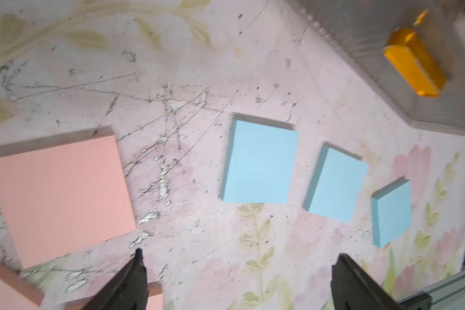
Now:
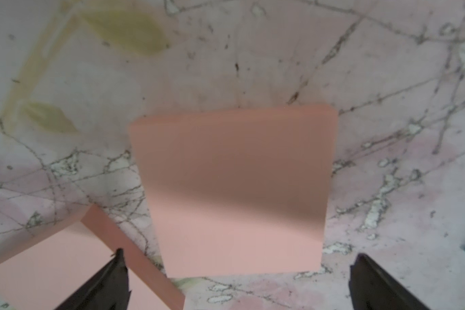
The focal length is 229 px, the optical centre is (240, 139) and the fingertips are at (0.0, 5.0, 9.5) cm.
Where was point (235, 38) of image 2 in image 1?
[54, 108]
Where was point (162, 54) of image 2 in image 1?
[7, 120]
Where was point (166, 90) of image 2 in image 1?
[12, 139]
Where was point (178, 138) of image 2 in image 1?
[22, 163]
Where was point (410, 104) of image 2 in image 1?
[157, 128]
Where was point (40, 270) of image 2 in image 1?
out of view
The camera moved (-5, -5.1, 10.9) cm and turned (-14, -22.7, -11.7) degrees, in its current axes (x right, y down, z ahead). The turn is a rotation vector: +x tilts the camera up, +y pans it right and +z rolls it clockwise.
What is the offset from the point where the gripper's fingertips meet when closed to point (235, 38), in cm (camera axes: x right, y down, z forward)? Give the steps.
Same point in image 1: (54, 108)
Lens distortion: small
With the camera's turn undone = (54, 108) rotated by (14, 22.7, 11.7) degrees = (178, 35)
Disparity in x = 178 − 235 = -57 px
Pixels from centre = 178 − 240 = -62 px
Depth = (focal length × move right − pixels from centre × move ahead) / disparity = (229 × (-5) − (-62) × 10.9) / (-57) = (-1145 − (-675.8)) / (-57) = -469.2 / (-57) = 8.2 cm
Right of the camera ≈ -0.2 cm
Down from the camera ≈ -3.4 cm
From the fingertips = (right, down, depth) − fingertips = (-0.2, -3.4, 8.2) − (0.0, 5.0, 9.5) = (-0.2, -8.4, -1.3) cm
Between the fingers? no
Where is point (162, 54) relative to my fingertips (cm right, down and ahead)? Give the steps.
Same point in image 1: (7, 120)
Lens distortion: small
With the camera's turn undone = (7, 120) rotated by (14, 22.7, 11.7) degrees = (147, 42)
Disparity in x = 147 − 162 = -15 px
Pixels from centre = 147 − 240 = -93 px
Depth = (focal length × move right − pixels from centre × move ahead) / disparity = (229 × (-5) − (-93) × 10.9) / (-15) = (-1145 − (-1013.7)) / (-15) = -131.3 / (-15) = 8.8 cm
Right of the camera ≈ -3.0 cm
Down from the camera ≈ -3.0 cm
From the fingertips = (right, down, depth) − fingertips = (-3.0, -3.0, 8.8) − (0.0, 5.0, 9.5) = (-3.0, -8.0, -0.7) cm
Between the fingers? no
